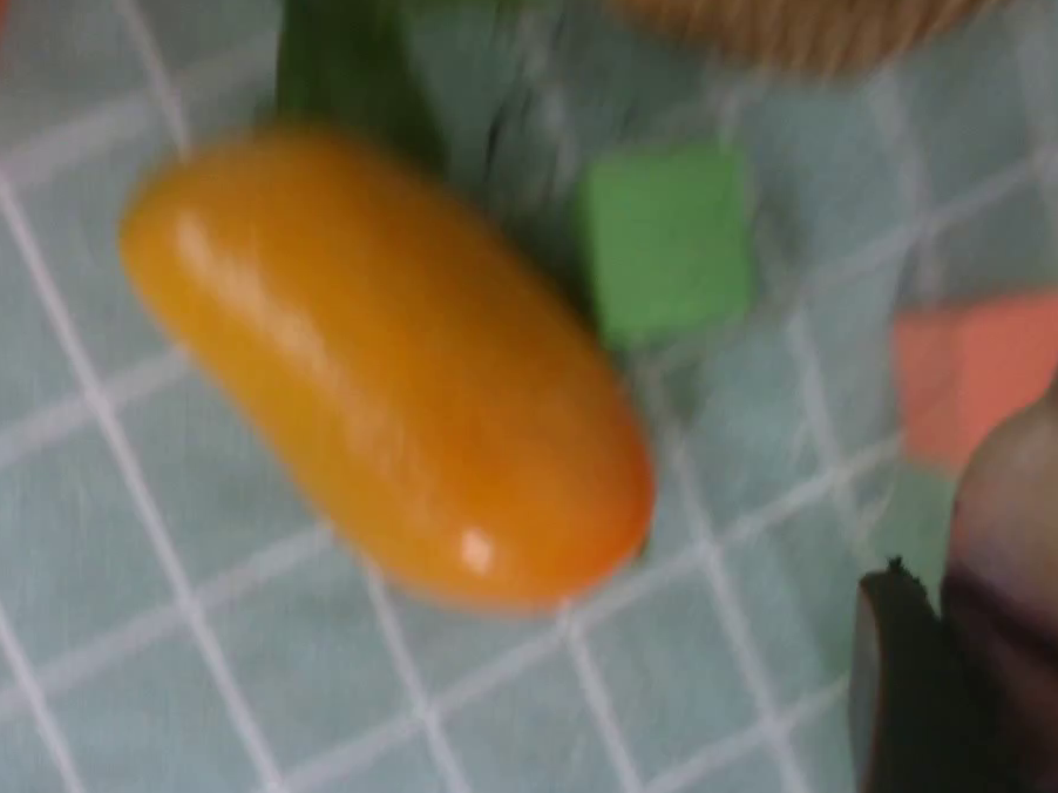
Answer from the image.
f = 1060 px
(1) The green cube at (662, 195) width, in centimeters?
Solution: Best guess: 3.6 centimeters.
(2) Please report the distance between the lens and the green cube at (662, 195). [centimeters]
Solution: Close to 23.0 centimeters.
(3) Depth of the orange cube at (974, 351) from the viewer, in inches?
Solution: 9.9 inches.
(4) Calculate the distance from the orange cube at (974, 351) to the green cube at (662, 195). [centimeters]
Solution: Roughly 8.4 centimeters.
